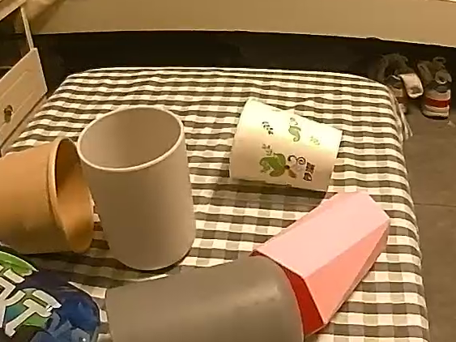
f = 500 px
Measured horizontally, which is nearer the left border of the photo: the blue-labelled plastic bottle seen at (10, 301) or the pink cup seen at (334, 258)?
The blue-labelled plastic bottle.

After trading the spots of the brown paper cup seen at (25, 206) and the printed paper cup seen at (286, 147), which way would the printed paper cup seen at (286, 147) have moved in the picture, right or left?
Left.

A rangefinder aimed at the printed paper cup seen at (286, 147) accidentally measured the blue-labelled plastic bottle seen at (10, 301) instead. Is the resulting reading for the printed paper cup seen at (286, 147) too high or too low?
Too low.

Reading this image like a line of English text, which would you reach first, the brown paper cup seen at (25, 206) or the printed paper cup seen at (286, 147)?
The brown paper cup.

